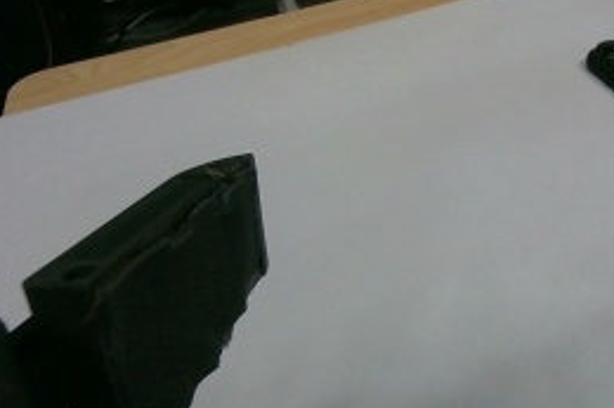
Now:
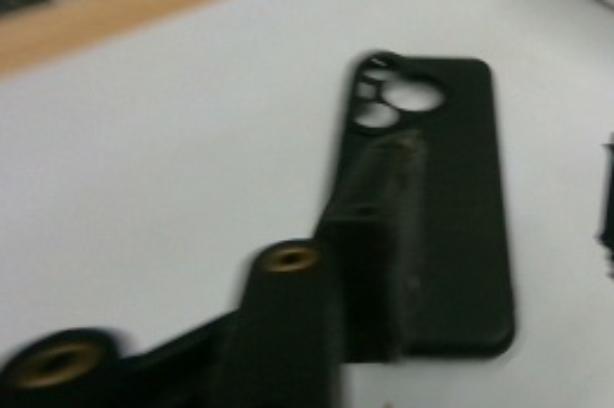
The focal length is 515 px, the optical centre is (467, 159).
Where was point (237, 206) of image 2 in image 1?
[516, 112]
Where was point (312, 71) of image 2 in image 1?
[560, 42]
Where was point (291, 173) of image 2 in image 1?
[552, 99]
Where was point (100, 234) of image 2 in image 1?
[430, 115]
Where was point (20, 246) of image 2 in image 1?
[384, 115]
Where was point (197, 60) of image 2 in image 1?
[477, 28]
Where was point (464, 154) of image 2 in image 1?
out of view
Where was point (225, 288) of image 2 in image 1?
[514, 155]
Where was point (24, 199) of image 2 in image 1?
[382, 91]
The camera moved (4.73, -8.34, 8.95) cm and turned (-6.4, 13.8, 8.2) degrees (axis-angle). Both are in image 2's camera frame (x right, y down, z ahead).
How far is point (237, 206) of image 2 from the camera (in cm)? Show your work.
Match in image 1: (516, 112)
Lens distortion: small
Corrected for the turn = (516, 112) rotated by (6.4, -13.8, -8.2) degrees = (380, 55)
Parallax in y = 55 - 206 = -151 px
Pixels from centre = 55 - 159 = -104 px
Depth = (focal length · move down - pixels from centre · move ahead) / parallax = (515 · (-8.34) - (-104) · 8.95) / (-151) = (-4295.1 - (-930.8)) / (-151) = -3364.3 / (-151) = 22.3 cm
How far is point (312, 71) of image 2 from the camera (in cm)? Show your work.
Match in image 1: (560, 42)
Lens distortion: small
Corrected for the turn = (560, 42) rotated by (6.4, -13.8, -8.2) degrees = (414, -22)
Parallax in x = 414 - 312 = 102 px
Pixels from centre = 414 - 467 = -53 px
Depth = (focal length · move right - pixels from centre · move ahead) / parallax = (515 · 4.73 - (-53) · 8.95) / 102 = (2435.95 - (-474.35)) / 102 = 2910.3 / 102 = 28.5 cm
